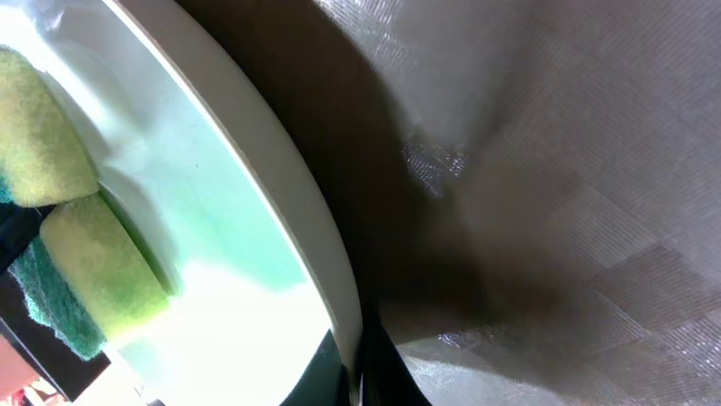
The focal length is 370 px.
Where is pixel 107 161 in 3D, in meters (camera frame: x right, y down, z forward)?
(-0.086, -0.014, 0.125)

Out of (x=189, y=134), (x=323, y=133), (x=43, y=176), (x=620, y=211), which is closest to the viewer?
(x=620, y=211)

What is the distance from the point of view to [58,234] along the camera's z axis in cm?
12.5

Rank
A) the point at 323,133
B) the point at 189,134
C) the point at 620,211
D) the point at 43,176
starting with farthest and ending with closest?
the point at 43,176
the point at 189,134
the point at 323,133
the point at 620,211

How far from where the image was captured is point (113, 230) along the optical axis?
0.133 m

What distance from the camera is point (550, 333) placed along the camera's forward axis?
0.225ft

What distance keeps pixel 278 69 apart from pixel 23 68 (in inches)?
3.92

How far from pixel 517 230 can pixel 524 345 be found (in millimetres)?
27

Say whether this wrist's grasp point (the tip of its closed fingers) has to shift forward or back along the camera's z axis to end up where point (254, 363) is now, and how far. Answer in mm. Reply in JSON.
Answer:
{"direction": "forward", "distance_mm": 43}

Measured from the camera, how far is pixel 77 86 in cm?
11.2

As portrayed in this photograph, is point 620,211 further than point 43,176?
No

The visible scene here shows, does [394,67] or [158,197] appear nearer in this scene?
[394,67]

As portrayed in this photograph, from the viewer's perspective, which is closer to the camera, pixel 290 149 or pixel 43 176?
pixel 290 149

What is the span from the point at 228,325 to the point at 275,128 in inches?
3.71

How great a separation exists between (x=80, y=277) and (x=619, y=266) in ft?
0.513

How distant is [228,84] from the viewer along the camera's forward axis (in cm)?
6.6

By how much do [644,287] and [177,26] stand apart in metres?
0.088

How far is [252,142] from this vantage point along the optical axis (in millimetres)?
64

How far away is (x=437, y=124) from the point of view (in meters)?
0.061

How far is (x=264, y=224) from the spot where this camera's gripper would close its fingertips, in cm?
3.8

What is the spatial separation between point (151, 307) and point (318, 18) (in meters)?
0.127

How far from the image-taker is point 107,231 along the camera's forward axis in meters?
0.132

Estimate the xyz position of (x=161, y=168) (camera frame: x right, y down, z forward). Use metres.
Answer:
(-0.060, -0.010, 0.112)

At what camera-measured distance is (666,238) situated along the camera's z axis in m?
0.051

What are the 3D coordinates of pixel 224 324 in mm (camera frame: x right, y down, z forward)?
(-50, 46, 137)

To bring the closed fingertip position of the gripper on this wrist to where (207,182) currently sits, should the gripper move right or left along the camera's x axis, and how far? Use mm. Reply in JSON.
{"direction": "left", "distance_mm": 42}

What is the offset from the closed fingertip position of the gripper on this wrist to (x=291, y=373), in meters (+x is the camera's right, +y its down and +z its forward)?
(-0.023, 0.025, 0.031)
